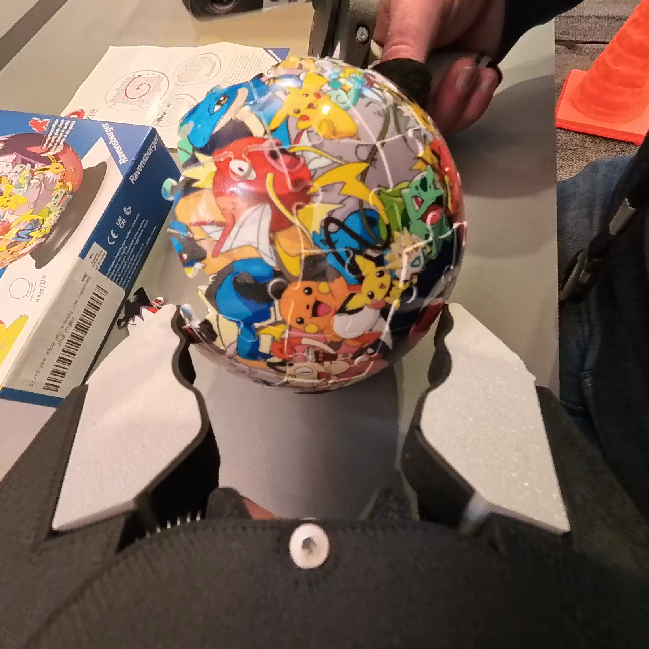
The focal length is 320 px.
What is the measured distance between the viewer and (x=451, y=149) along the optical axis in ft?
0.82

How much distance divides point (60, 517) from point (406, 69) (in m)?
0.21

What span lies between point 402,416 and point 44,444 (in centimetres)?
15.5

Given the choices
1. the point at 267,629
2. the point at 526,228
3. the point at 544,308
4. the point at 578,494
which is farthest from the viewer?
the point at 526,228

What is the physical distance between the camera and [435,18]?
0.556 ft

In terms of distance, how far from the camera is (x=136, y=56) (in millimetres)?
337

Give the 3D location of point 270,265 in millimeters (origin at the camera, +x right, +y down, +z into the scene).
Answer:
(-15, -16, 87)

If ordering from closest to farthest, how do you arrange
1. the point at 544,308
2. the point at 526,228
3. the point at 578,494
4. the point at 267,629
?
the point at 267,629, the point at 578,494, the point at 544,308, the point at 526,228

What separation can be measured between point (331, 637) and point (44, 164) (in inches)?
11.51

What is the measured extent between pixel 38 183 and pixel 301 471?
0.25m

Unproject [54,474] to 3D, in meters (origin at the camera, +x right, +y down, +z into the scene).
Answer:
(-0.053, 0.029, 0.061)

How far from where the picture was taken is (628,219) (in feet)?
0.59

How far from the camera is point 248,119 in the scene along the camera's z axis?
3.34 inches

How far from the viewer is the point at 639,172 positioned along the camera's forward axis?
170mm

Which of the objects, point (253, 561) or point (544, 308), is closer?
point (253, 561)

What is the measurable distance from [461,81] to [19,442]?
0.35 m

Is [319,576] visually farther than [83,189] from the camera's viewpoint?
No

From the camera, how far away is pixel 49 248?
0.18 m

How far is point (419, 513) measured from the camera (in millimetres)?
159

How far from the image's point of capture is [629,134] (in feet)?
3.62

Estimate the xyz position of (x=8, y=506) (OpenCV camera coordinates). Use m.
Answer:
(-0.057, 0.033, 0.055)

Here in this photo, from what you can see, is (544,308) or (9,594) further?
(544,308)

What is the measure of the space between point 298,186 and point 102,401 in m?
0.07
